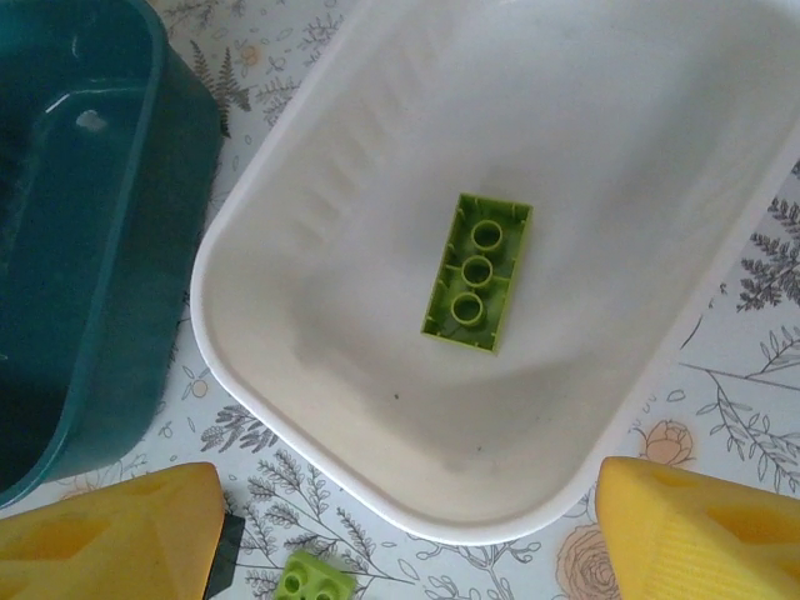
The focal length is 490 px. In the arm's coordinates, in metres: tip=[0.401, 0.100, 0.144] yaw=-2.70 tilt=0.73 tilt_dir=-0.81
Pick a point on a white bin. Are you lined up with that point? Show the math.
White bin: pixel (376, 125)
Going straight down, the gripper lands at: (483, 449)
Error right in the image ≈ -0.040 m
Error up in the image ≈ 0.151 m
Image right, in the arm's axes = (cos(yaw), sin(yaw)) = (cos(-2.70), sin(-2.70)) = (-0.904, -0.427)
Image up, in the arm's axes = (-sin(yaw), cos(yaw)) = (0.427, -0.904)
Move = error right · image right + error up · image up = -0.040 · (-0.904, -0.427) + 0.151 · (0.427, -0.904) = (0.101, -0.119) m
New position = tip + move = (0.401, 0.100) + (0.101, -0.119) = (0.502, -0.019) m
Distance to move = √(0.101² + (-0.119)²) = 0.156 m
Lined up (within 0.02 m)? 0.156 ≥ 0.02, so no
